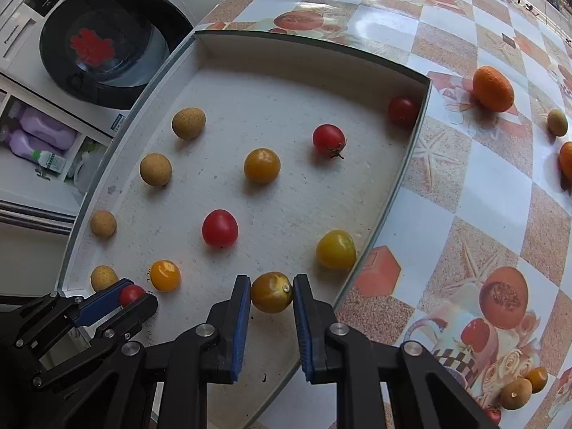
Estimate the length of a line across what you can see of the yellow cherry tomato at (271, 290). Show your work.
True span ≈ 2.1 cm
Endpoints: (271, 271), (271, 314)
Apparent span = 314 − 271 = 43 px
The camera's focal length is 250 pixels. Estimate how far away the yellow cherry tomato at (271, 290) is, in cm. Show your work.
Depth = focal length × true span / apparent span = 250 × 2.1 / 43 = 12.2 cm
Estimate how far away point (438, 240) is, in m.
0.126
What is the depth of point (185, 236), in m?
0.169
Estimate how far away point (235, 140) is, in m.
0.173
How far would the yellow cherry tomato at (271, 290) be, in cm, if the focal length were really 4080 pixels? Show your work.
Depth = focal length × true span / apparent span = 4080 × 2.1 / 43 = 199.3 cm
